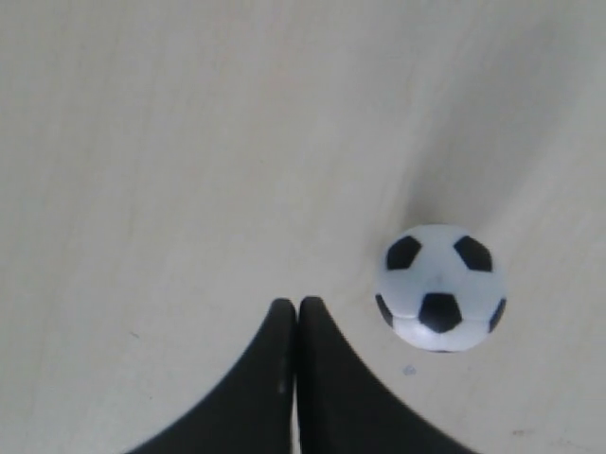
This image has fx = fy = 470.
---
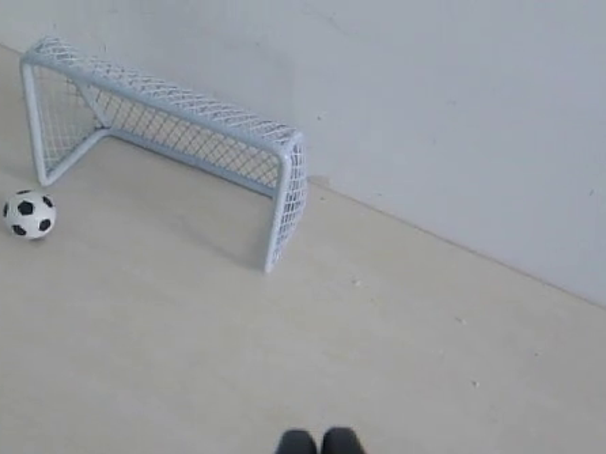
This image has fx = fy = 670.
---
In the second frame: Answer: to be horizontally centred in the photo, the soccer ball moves right.
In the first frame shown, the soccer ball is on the right.
